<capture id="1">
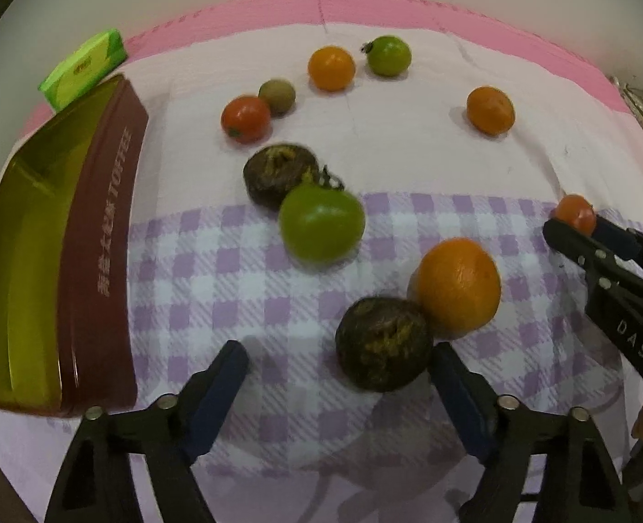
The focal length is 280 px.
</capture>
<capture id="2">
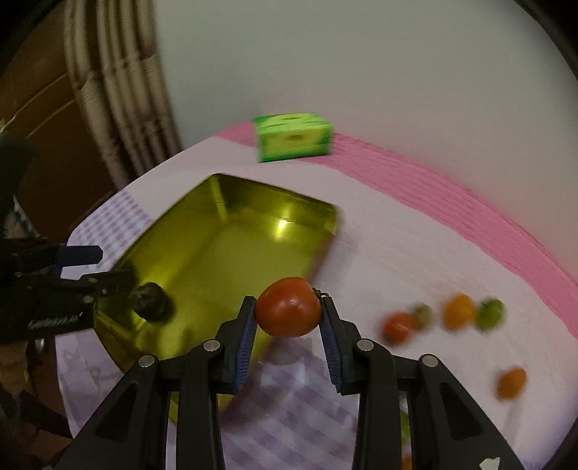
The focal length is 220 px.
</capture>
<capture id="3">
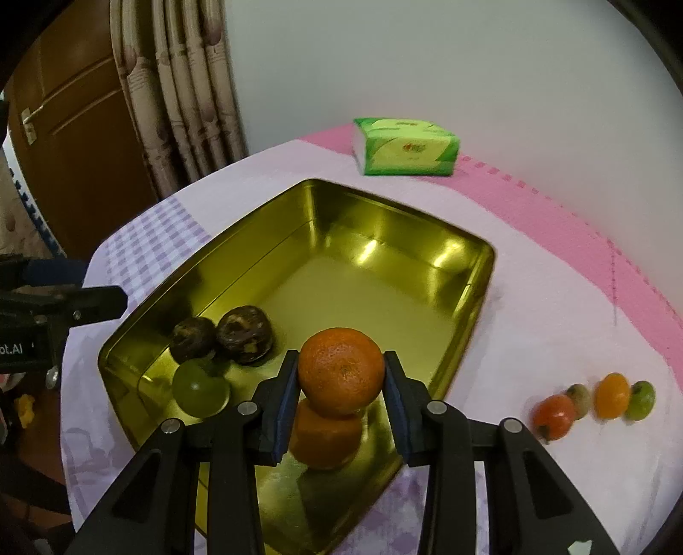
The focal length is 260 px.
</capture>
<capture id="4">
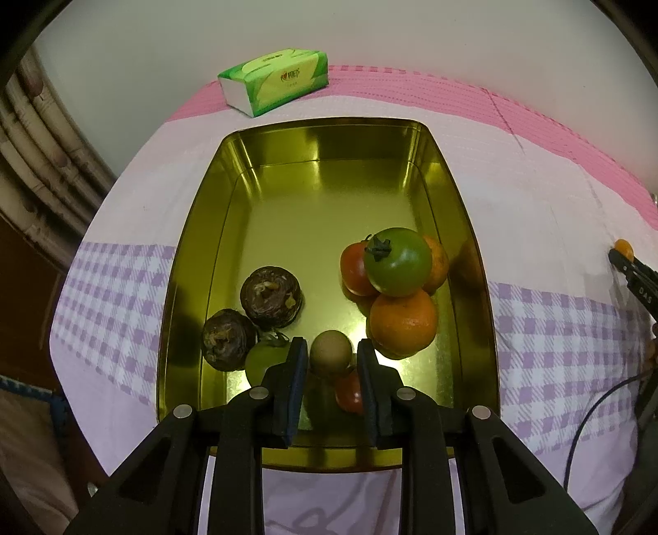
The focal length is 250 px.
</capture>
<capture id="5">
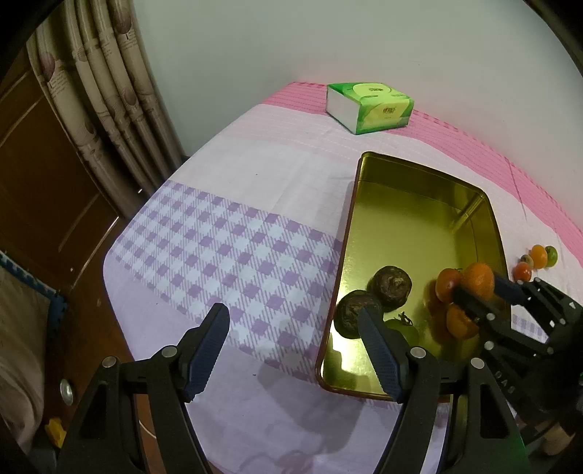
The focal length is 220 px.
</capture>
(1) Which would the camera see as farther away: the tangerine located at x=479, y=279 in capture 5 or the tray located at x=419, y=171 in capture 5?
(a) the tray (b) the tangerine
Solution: a
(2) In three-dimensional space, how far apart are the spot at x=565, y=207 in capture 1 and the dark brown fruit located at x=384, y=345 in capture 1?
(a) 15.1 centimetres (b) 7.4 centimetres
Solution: a
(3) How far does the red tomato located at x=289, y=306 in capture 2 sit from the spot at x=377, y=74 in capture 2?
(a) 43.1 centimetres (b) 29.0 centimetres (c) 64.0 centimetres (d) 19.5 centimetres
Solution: a
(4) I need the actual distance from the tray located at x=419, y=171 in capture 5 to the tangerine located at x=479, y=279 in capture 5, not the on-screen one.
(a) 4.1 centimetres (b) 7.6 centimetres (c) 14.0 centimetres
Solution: c
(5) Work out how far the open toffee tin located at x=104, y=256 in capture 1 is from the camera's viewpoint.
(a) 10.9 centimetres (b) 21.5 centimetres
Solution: a
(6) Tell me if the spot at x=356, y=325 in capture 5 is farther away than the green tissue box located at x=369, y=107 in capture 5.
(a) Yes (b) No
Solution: b
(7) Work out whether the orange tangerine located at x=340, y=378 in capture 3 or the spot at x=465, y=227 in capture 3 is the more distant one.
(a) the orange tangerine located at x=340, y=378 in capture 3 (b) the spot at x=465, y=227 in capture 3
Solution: b
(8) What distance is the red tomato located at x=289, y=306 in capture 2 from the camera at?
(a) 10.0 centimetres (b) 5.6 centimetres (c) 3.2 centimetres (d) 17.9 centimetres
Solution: a
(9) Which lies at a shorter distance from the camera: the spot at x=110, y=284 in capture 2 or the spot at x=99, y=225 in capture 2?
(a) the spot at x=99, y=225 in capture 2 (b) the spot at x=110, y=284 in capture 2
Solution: b
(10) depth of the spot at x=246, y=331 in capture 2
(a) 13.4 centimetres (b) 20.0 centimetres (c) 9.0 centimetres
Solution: c
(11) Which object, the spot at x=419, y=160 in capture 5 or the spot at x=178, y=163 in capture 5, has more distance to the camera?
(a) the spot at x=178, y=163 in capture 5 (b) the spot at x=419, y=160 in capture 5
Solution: a
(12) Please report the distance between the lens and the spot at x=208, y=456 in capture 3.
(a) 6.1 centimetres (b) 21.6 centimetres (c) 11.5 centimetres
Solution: a
